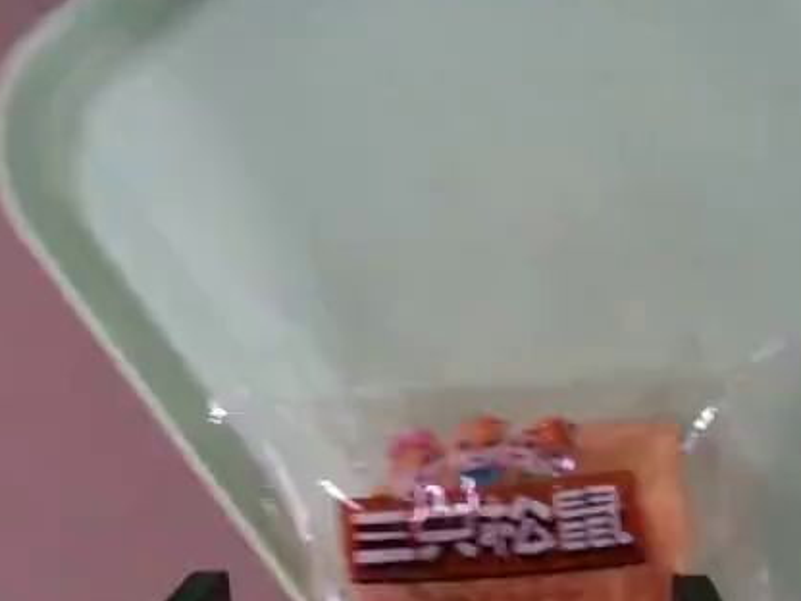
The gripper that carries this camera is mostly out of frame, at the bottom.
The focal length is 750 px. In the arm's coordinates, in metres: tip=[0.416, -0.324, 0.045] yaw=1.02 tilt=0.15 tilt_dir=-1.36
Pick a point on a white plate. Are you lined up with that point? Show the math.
White plate: at (459, 128)
Spot straight below the gripper: (465, 553)
Gap right in the picture ≈ -0.006 m
Gap up in the picture ≈ 0.094 m
Picture right, in the arm's axes = (cos(yaw), sin(yaw)) = (cos(1.02), sin(1.02)) = (0.523, 0.852)
Picture up, in the arm's axes = (-sin(yaw), cos(yaw)) = (-0.852, 0.523)
Move = gap right × picture right + gap up × picture up = -0.006 × (0.523, 0.852) + 0.094 × (-0.852, 0.523) = (-0.083, 0.044) m
Goal = tip + move = (0.416, -0.324) + (-0.083, 0.044) = (0.333, -0.280) m
Length of the move = √((-0.083)² + 0.044²) = 0.094 m
Lined up (within 0.02 m)? 0.094 ≥ 0.02, so no
